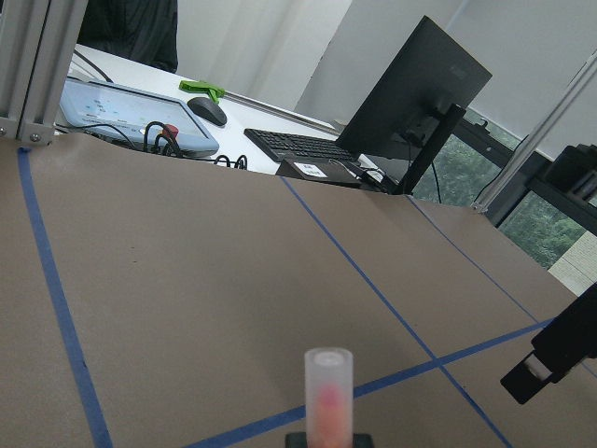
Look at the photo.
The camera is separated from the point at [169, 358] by 0.34m.
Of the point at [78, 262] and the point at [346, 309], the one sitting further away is the point at [346, 309].
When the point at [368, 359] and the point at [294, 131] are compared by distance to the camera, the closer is the point at [368, 359].
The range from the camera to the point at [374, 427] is 0.40m.
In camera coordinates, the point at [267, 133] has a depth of 1.20m.
